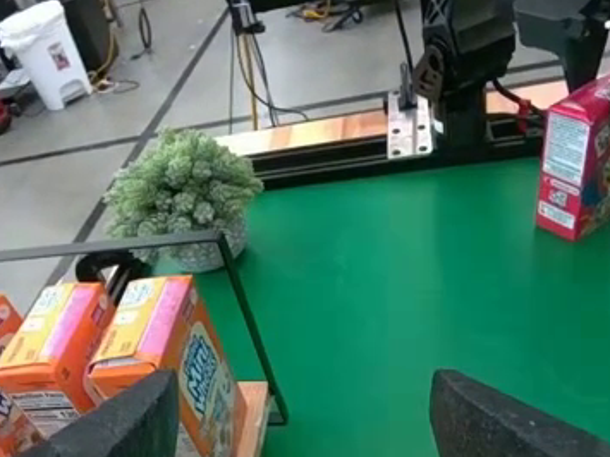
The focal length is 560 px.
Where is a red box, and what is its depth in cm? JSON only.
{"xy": [591, 146], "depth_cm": 42.4}
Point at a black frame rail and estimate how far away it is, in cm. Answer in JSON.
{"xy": [195, 237], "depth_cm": 31.9}
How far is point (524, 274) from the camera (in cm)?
47.5
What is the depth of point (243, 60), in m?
1.214
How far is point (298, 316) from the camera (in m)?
0.510
